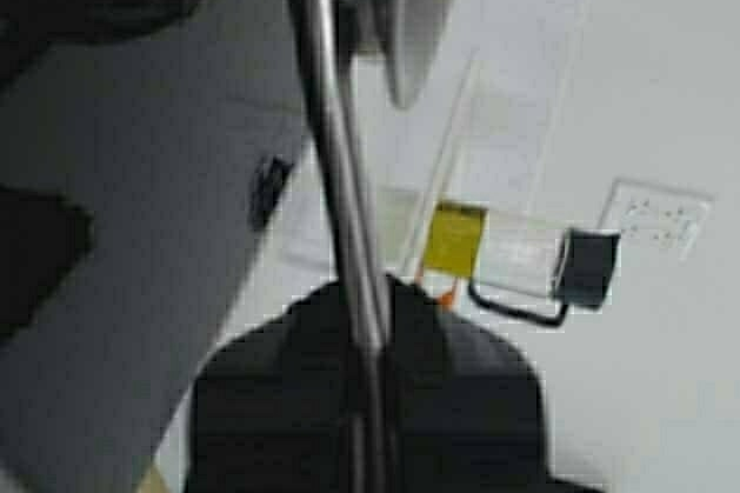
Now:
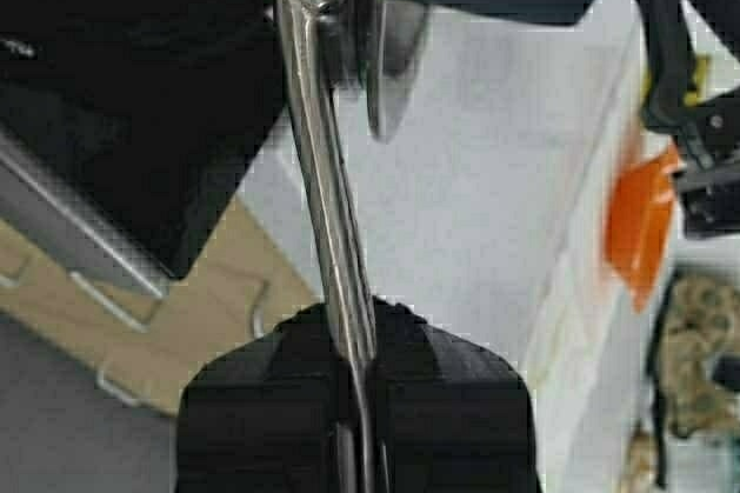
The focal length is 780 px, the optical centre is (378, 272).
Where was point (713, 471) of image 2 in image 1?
out of view
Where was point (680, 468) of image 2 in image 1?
out of view
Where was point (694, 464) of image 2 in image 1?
out of view
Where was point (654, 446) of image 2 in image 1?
out of view
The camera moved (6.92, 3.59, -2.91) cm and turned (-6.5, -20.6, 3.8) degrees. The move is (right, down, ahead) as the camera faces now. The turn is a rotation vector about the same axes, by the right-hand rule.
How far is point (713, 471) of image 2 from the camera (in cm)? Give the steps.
In image 1: out of view, so can't triangulate
Depth ≈ 128.0 cm
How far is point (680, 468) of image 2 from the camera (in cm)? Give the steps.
In image 1: out of view, so can't triangulate
Depth ≈ 128.1 cm
